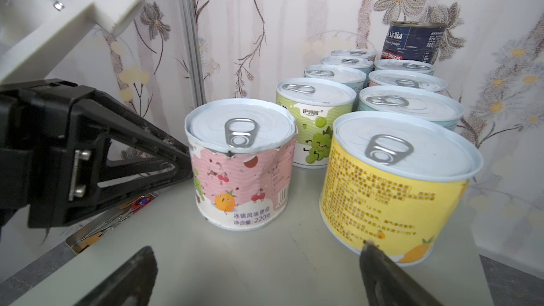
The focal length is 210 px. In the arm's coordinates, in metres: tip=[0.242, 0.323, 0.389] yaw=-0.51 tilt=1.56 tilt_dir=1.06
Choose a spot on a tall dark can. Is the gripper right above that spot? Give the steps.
Tall dark can: pixel (412, 40)
Where the gripper would land: (257, 299)
Error right in the picture ≈ 0.231 m
Error up in the picture ≈ 0.265 m
Picture right, in the arm's axes = (cos(yaw), sin(yaw)) = (cos(-0.51), sin(-0.51)) = (0.873, -0.488)
Picture up, in the arm's axes = (-sin(yaw), cos(yaw)) = (0.488, 0.873)
Move = error right × picture right + error up × picture up = 0.231 × (0.873, -0.488) + 0.265 × (0.488, 0.873) = (0.331, 0.119) m
New position = tip + move = (0.242, 0.323) + (0.331, 0.119) = (0.573, 0.442) m
Length of the move = √(0.331² + 0.119²) = 0.352 m
Lined up (within 0.02 m)? 0.352 ≥ 0.02, so no
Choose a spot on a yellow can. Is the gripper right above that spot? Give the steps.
Yellow can: pixel (402, 165)
Where the gripper would land: (257, 299)
Error right in the picture ≈ 0.075 m
Error up in the picture ≈ 0.026 m
Picture right, in the arm's axes = (cos(yaw), sin(yaw)) = (cos(-0.51), sin(-0.51)) = (0.873, -0.488)
Picture up, in the arm's axes = (-sin(yaw), cos(yaw)) = (0.488, 0.873)
Move = error right × picture right + error up × picture up = 0.075 × (0.873, -0.488) + 0.026 × (0.488, 0.873) = (0.078, -0.014) m
New position = tip + move = (0.242, 0.323) + (0.078, -0.014) = (0.320, 0.309) m
Length of the move = √(0.078² + (-0.014)²) = 0.079 m
Lined up (within 0.02 m)? 0.079 ≥ 0.02, so no
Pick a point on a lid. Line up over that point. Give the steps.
Lid: pixel (402, 144)
Where the gripper would land: (257, 299)
Error right in the picture ≈ 0.088 m
Error up in the picture ≈ 0.046 m
Picture right, in the arm's axes = (cos(yaw), sin(yaw)) = (cos(-0.51), sin(-0.51)) = (0.873, -0.488)
Picture up, in the arm's axes = (-sin(yaw), cos(yaw)) = (0.488, 0.873)
Move = error right × picture right + error up × picture up = 0.088 × (0.873, -0.488) + 0.046 × (0.488, 0.873) = (0.099, -0.003) m
New position = tip + move = (0.242, 0.323) + (0.099, -0.003) = (0.341, 0.320) m
Length of the move = √(0.099² + (-0.003)²) = 0.099 m
Lined up before moving (within 0.02 m)? 0.099 ≥ 0.02, so no
